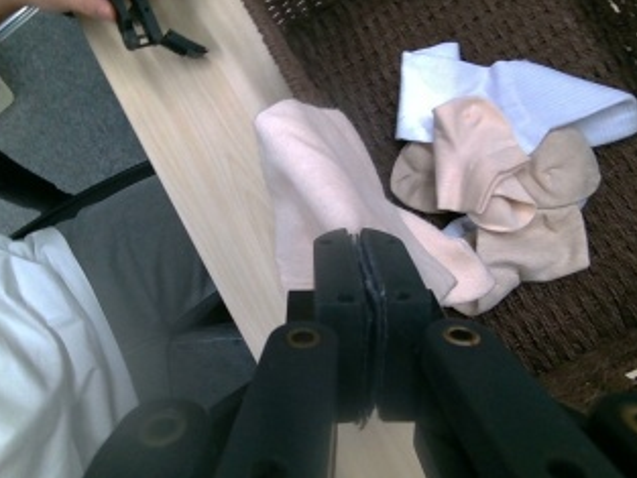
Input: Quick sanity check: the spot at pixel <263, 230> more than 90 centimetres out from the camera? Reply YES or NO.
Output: NO
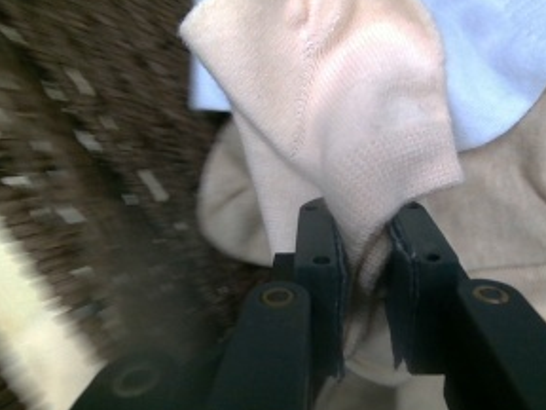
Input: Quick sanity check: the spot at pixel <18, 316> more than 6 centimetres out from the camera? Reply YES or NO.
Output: YES
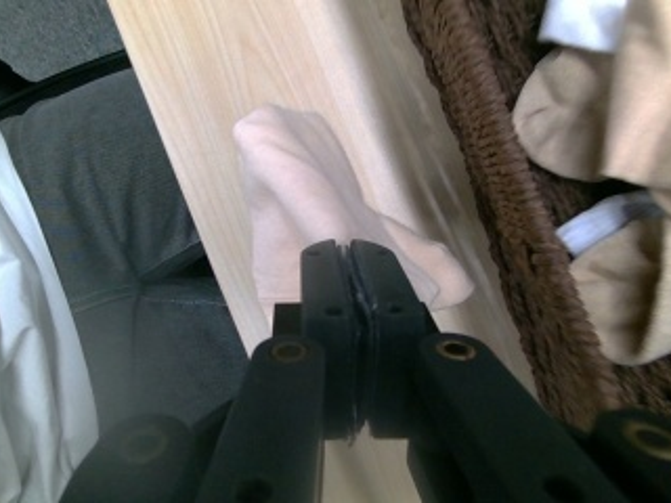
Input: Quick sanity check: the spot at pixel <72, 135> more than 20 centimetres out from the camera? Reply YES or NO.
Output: YES
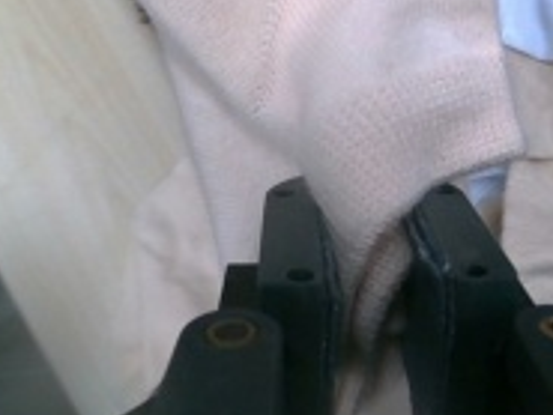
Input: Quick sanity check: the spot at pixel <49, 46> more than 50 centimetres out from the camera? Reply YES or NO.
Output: NO
